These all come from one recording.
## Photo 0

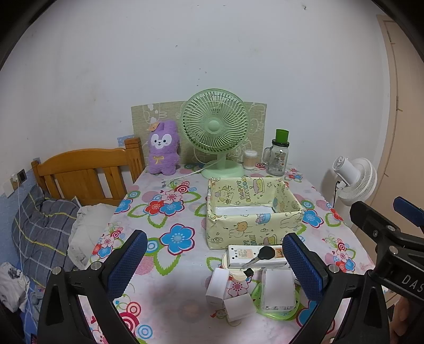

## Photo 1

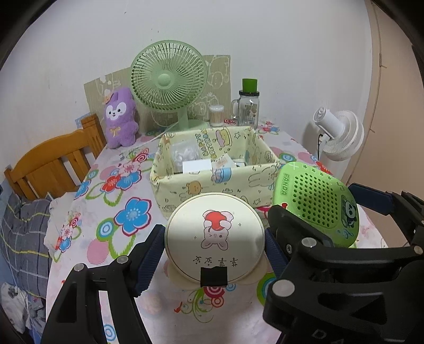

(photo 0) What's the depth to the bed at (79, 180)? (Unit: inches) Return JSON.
{"result_in": 27.6}

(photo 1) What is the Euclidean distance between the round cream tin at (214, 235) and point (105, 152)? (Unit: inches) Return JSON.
{"result_in": 23.1}

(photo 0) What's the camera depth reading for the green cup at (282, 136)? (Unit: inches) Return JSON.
{"result_in": 22.2}

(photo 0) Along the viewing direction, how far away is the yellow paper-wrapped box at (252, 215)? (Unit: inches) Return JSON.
{"result_in": 11.3}

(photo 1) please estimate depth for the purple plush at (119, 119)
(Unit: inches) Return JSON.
{"result_in": 18.3}

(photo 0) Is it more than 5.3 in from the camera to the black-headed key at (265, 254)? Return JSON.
{"result": true}

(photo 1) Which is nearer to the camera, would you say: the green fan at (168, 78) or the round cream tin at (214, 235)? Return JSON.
{"result": "round cream tin"}

